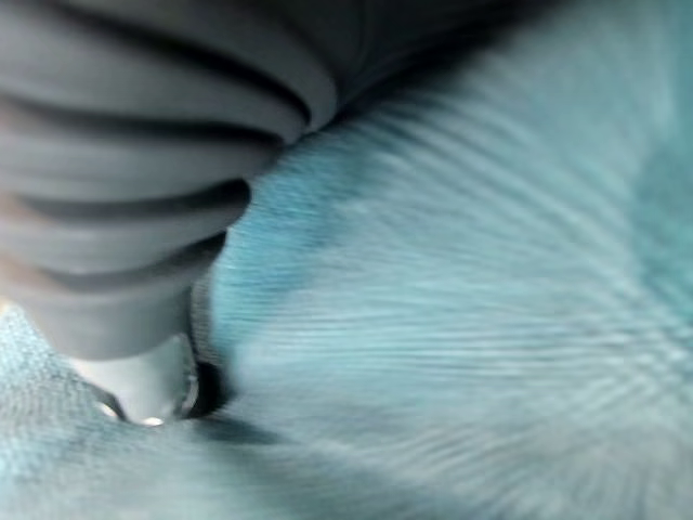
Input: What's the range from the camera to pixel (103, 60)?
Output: 6.9 centimeters.
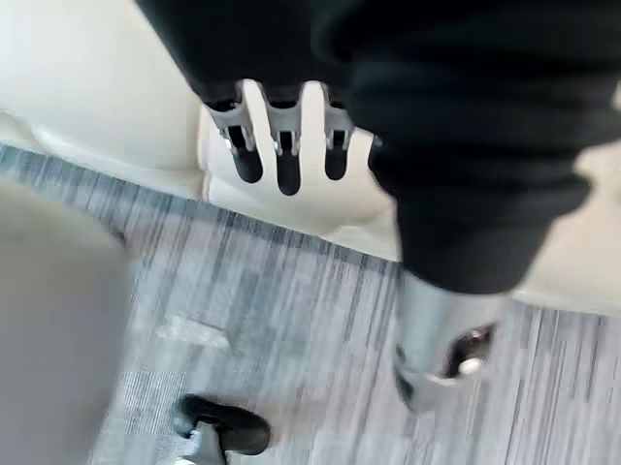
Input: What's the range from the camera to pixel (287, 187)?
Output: 16.8 centimeters.
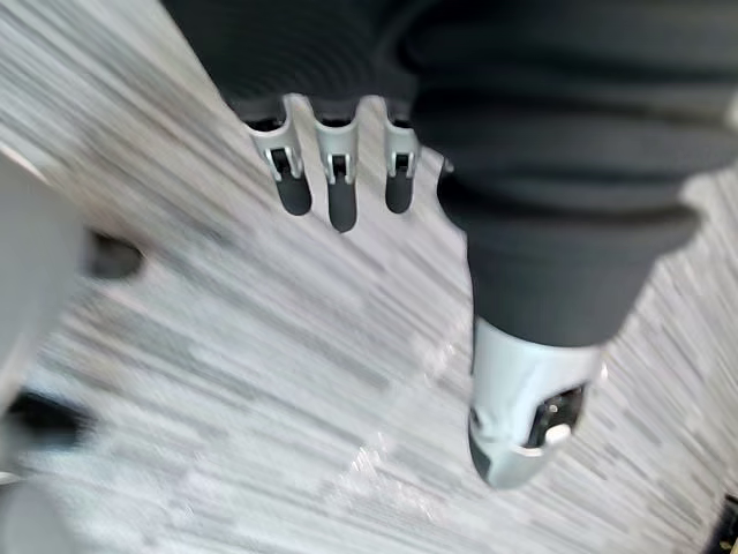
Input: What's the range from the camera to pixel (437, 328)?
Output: 73.5 centimeters.
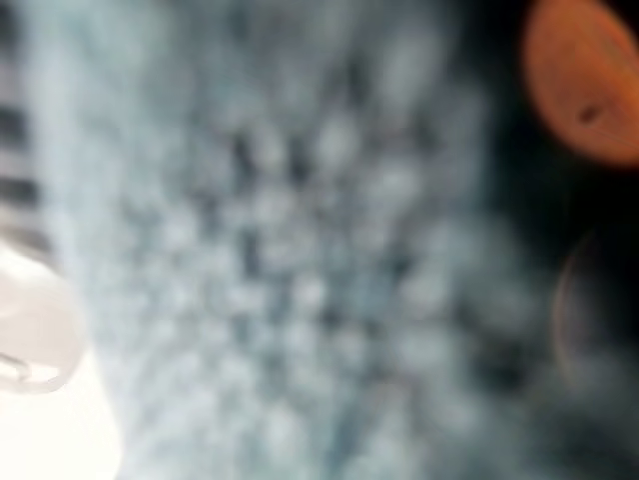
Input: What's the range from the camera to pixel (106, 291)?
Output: 13.9 centimeters.
